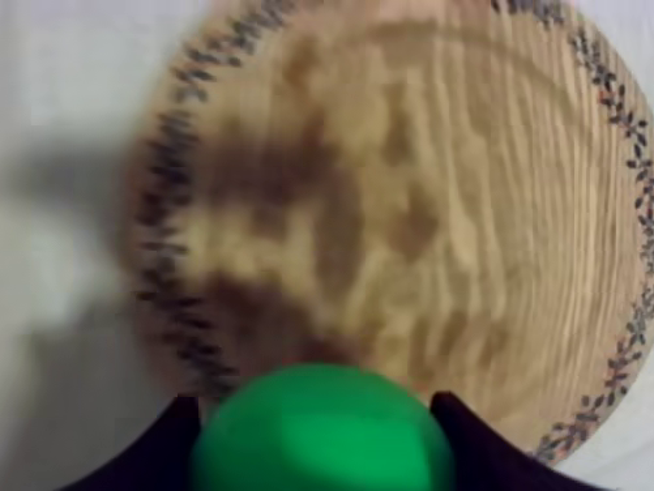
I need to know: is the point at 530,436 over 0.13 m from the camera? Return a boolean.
True

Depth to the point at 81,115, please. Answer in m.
0.255 m

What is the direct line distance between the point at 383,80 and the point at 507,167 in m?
0.084 m

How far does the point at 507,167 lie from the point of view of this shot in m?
0.268 m

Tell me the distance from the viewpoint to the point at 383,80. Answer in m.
0.262 m

